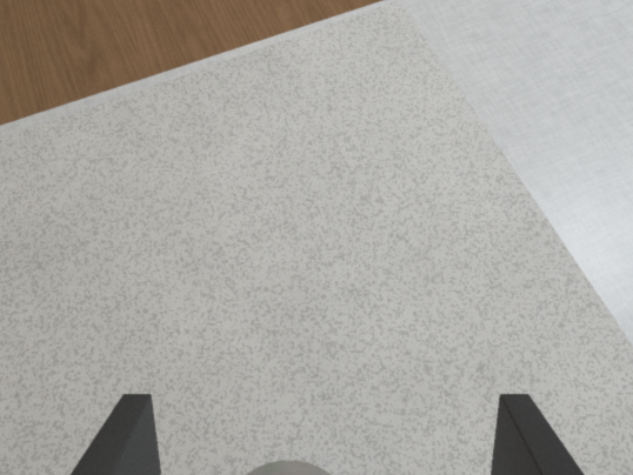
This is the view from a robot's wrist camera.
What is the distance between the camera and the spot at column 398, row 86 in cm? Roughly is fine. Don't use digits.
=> forty-four centimetres
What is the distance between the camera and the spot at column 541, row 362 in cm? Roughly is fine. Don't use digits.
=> thirty-five centimetres
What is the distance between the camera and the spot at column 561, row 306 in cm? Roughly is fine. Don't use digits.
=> thirty-seven centimetres
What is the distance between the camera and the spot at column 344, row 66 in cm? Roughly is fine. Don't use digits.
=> forty-four centimetres
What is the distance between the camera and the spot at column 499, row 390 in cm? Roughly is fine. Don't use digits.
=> thirty-four centimetres
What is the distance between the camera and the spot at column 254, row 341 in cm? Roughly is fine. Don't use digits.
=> thirty-five centimetres
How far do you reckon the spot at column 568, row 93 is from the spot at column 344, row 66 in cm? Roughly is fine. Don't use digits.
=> seventeen centimetres
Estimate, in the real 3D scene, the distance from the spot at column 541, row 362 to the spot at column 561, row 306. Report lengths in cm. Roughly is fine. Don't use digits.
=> four centimetres
